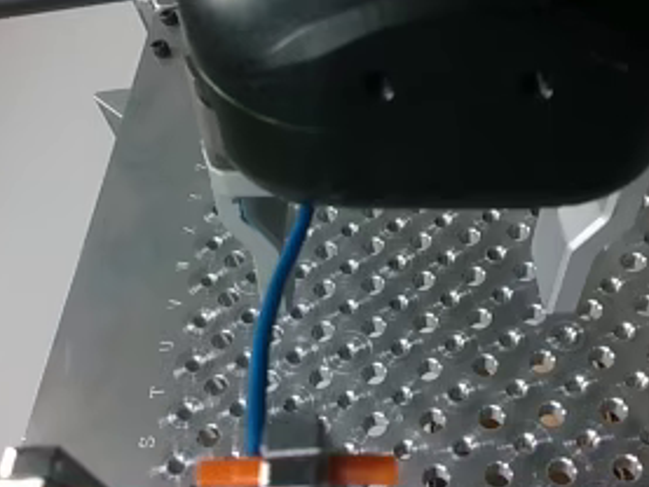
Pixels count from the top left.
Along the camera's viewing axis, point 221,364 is 10.9 in out.
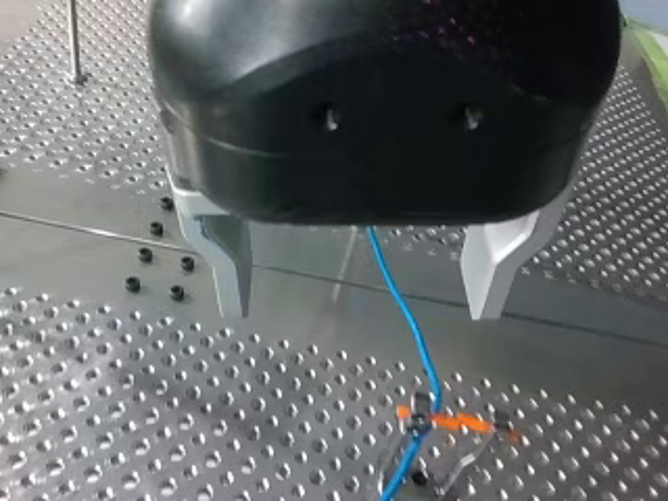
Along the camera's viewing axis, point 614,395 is 17.9 in out.
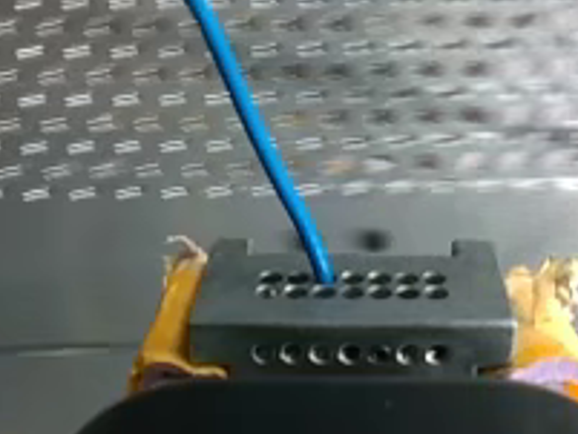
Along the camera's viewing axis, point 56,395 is 15.8 in out.
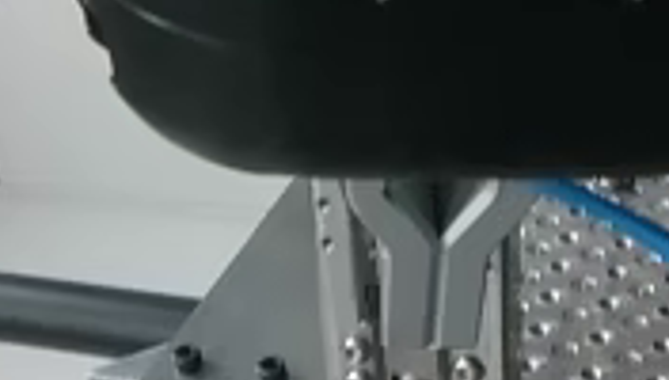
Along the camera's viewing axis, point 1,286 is 19.3 in out.
